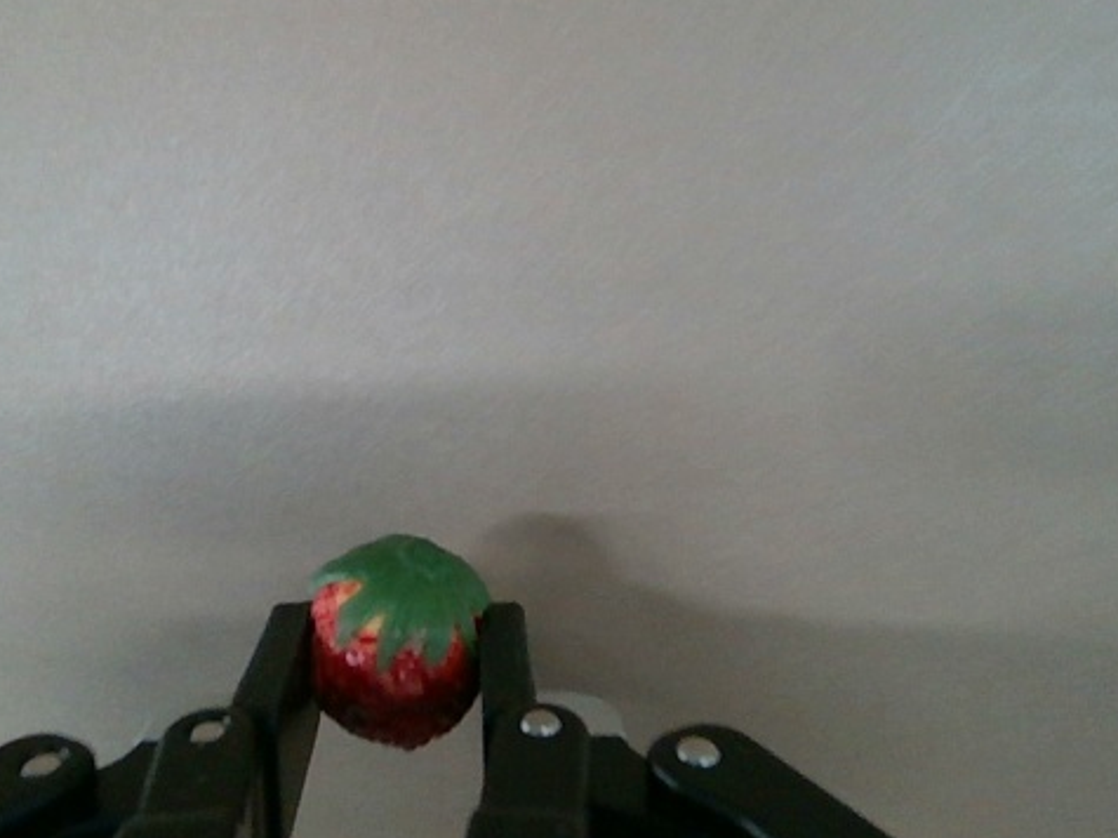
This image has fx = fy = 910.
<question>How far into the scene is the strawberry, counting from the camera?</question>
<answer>5.4 inches</answer>
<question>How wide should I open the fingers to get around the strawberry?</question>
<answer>1.0 inches</answer>
